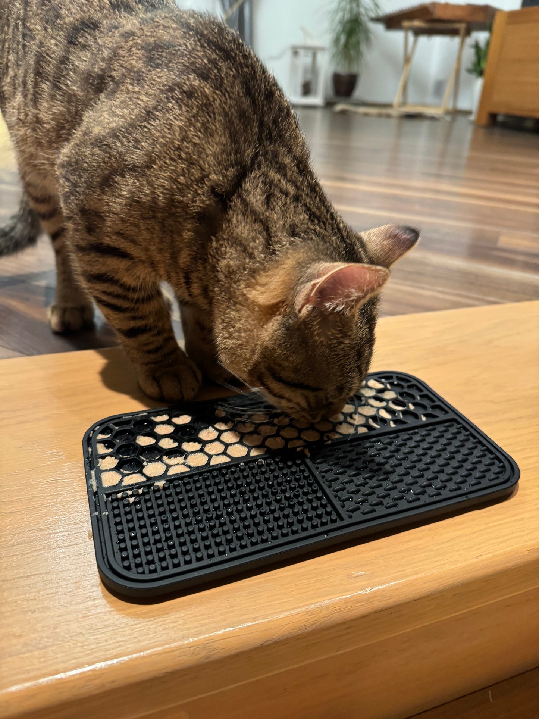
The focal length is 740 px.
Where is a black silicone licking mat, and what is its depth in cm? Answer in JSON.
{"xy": [274, 480], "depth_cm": 41.3}
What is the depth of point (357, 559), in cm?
37.4
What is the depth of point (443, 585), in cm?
36.4
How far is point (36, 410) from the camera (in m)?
0.462
